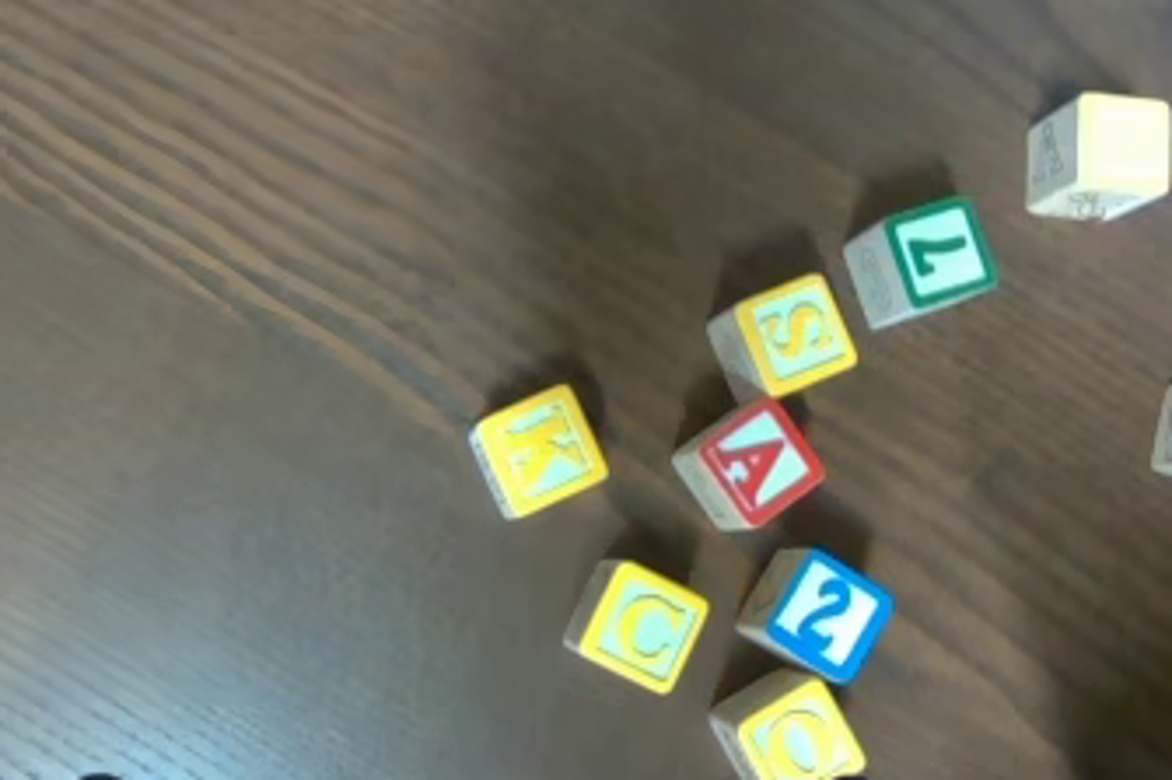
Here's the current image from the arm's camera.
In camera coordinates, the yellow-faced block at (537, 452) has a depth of 33 centimetres.
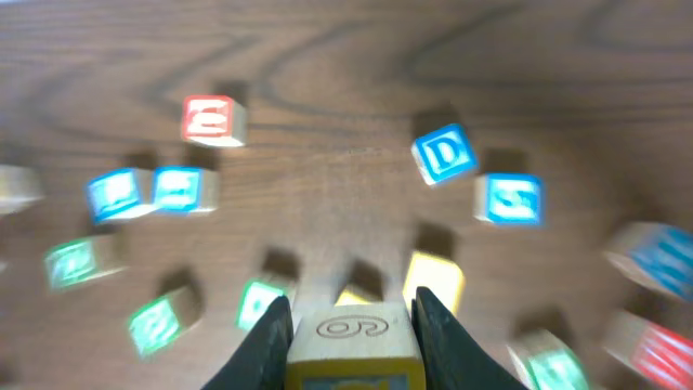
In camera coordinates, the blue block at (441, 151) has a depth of 23 centimetres.
